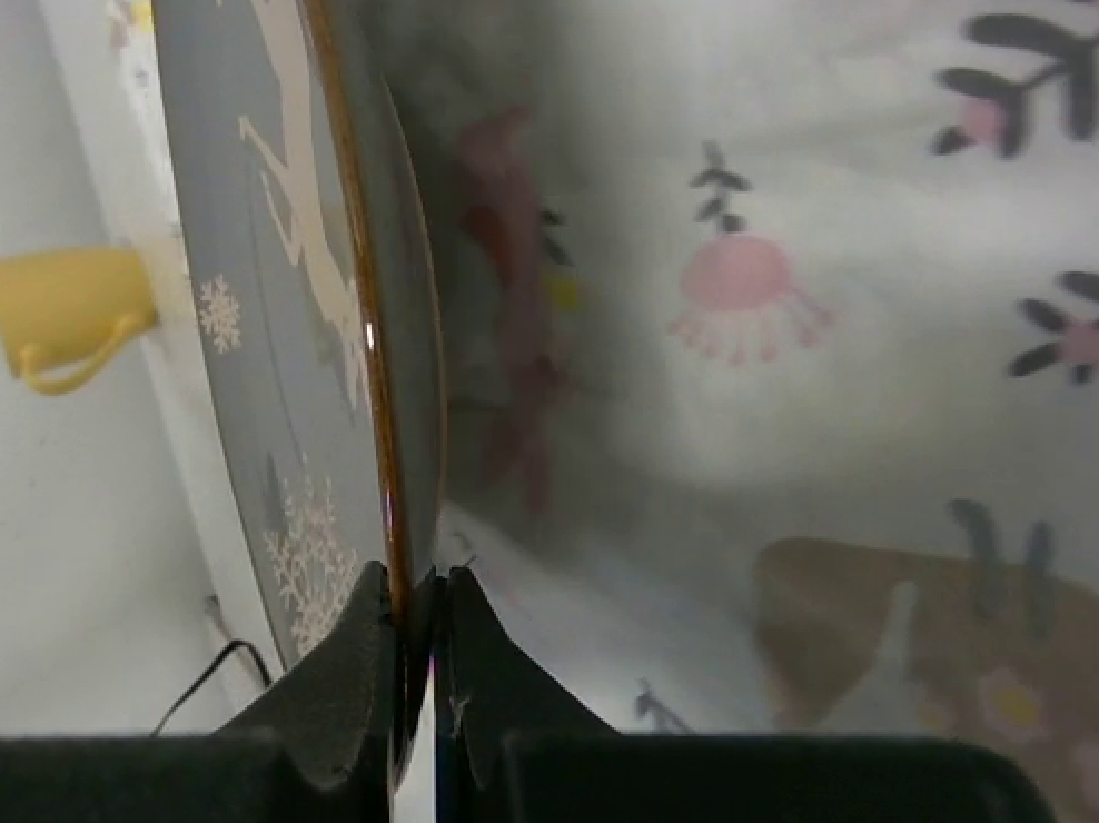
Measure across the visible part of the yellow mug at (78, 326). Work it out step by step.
Physical span ≈ 8.3 cm
Endpoints: (56, 252), (92, 373)
Apparent span = sqrt((92 - 56)^2 + (373 - 252)^2) = 126 px
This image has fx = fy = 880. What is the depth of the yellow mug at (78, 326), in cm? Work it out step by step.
Depth = focal length * physical span / apparent span = 880 * 8.3 / 126 = 58.0 cm
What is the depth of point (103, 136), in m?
0.57
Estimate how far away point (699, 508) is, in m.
0.14
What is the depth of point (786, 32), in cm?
9.7
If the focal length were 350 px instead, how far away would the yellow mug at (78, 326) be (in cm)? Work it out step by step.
Depth = focal length * physical span / apparent span = 350 * 8.3 / 126 = 23.1 cm
